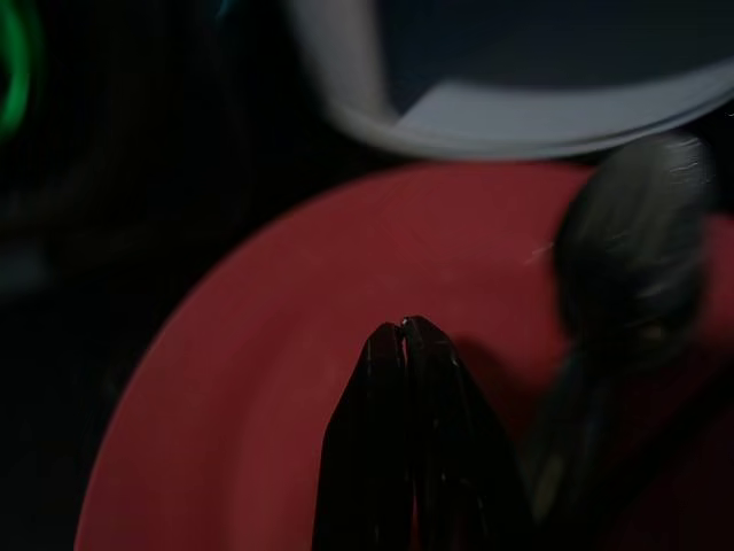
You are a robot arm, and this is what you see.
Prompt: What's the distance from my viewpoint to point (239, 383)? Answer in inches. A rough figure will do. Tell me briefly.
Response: About 6 in.

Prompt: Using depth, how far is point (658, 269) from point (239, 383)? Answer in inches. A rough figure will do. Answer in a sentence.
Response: I'd say 5 in.

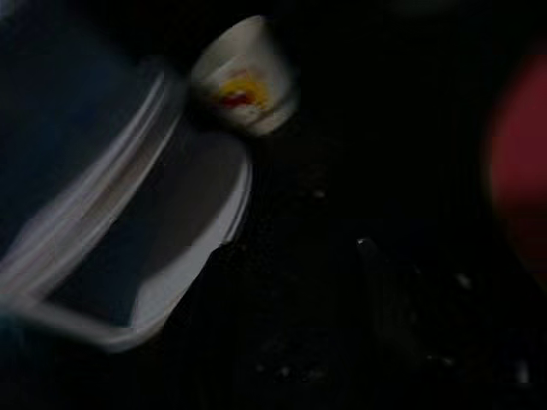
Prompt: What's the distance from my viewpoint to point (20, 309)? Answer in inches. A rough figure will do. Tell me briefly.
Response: About 9 in.

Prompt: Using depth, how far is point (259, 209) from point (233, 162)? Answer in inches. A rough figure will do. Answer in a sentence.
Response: I'd say 2 in.

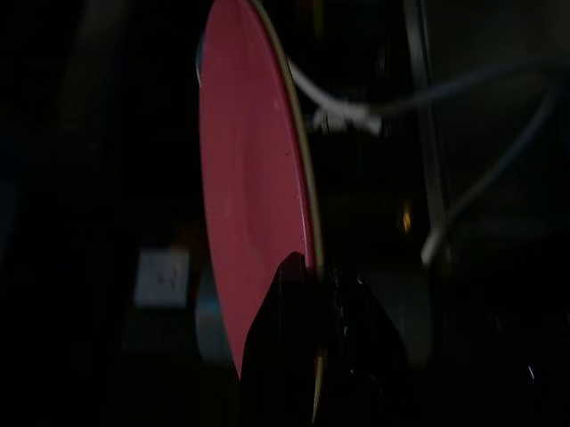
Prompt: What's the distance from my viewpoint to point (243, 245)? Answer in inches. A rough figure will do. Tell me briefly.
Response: About 8 in.

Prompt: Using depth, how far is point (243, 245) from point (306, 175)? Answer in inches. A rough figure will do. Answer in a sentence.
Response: I'd say 5 in.

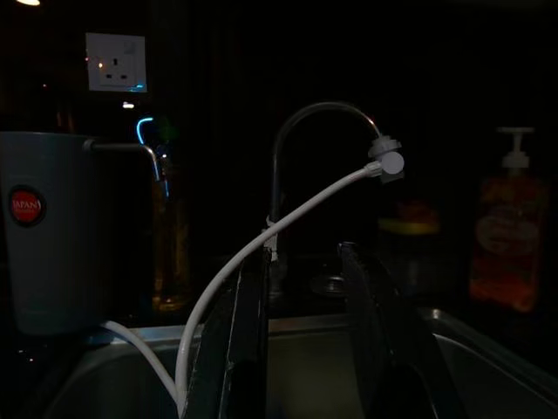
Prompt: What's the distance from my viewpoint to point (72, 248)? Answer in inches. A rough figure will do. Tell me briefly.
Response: About 17 in.

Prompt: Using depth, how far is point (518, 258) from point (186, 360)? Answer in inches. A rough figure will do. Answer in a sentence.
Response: I'd say 19 in.

